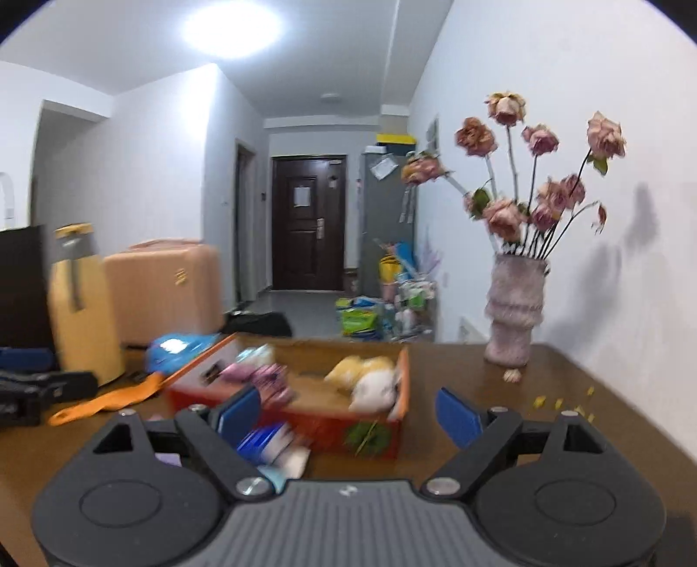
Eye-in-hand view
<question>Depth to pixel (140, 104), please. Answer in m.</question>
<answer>Approximately 2.290 m.</answer>
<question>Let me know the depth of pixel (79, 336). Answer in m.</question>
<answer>0.443 m from the camera.</answer>
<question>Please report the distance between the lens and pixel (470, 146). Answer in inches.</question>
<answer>Roughly 19.0 in.</answer>
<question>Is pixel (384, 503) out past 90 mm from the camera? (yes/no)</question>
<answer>No.</answer>
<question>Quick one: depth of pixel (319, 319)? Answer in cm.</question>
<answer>Somewhere near 362.1 cm.</answer>
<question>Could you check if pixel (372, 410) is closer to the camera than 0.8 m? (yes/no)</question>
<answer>Yes.</answer>
